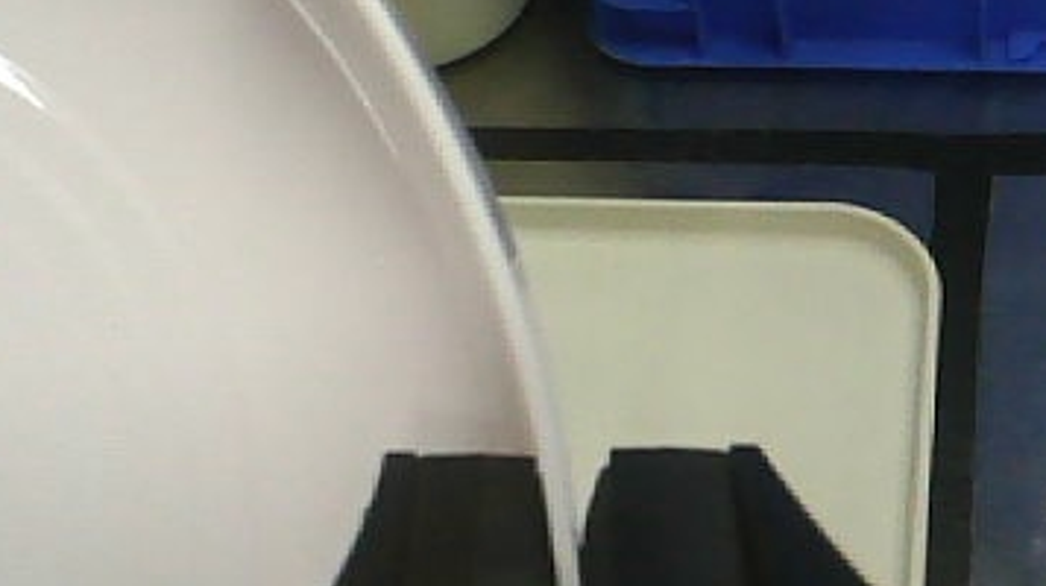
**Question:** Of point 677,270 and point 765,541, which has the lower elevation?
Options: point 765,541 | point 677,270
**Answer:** point 677,270

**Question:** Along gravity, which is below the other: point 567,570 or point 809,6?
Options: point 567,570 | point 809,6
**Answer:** point 809,6

